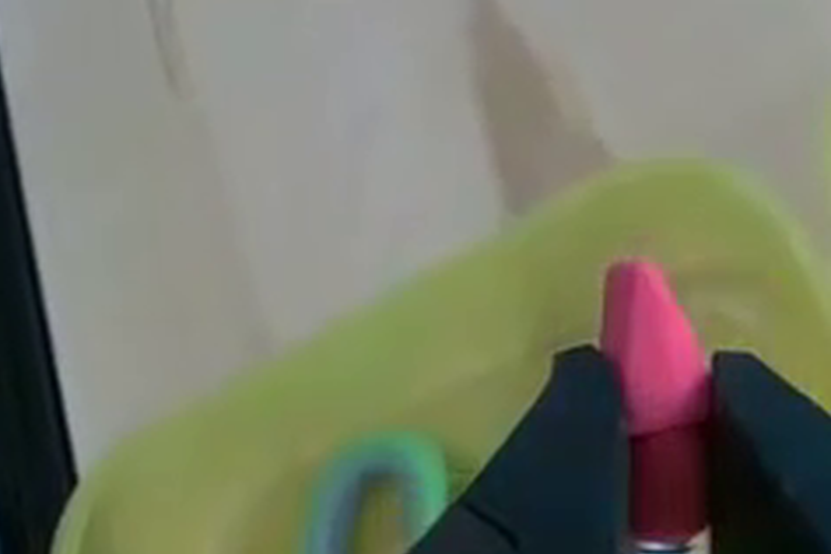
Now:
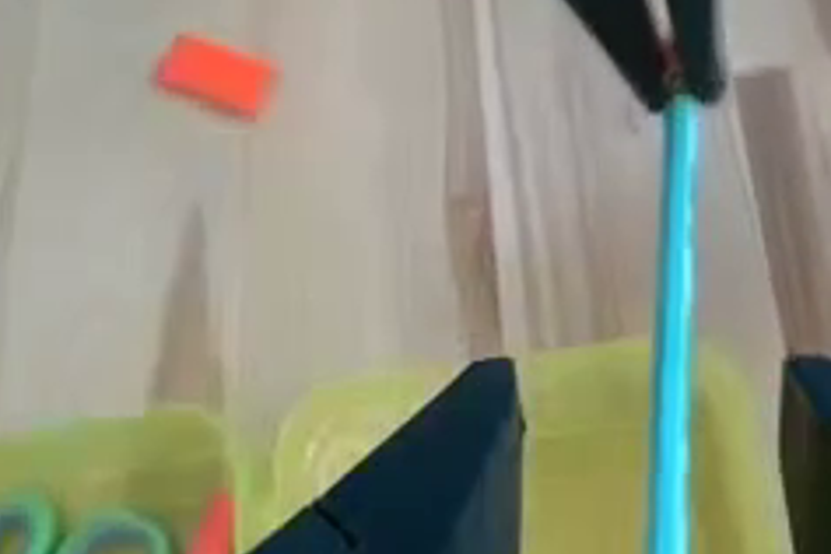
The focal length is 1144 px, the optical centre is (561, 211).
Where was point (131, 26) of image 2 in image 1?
out of view
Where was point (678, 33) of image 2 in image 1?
out of view
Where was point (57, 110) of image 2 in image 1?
out of view
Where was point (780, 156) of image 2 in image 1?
out of view
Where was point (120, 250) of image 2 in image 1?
[367, 42]
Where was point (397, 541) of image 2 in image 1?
on the gripper
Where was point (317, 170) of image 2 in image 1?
out of view
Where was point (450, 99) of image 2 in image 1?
out of view
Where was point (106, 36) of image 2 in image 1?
out of view
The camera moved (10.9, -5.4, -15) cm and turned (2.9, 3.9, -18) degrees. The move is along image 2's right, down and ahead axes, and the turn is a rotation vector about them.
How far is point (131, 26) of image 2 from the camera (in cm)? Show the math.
Match in image 1: out of view, so can't triangulate
Depth ≈ 45.4 cm
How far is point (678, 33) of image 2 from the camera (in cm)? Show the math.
Match in image 1: out of view, so can't triangulate
Depth ≈ 26.9 cm
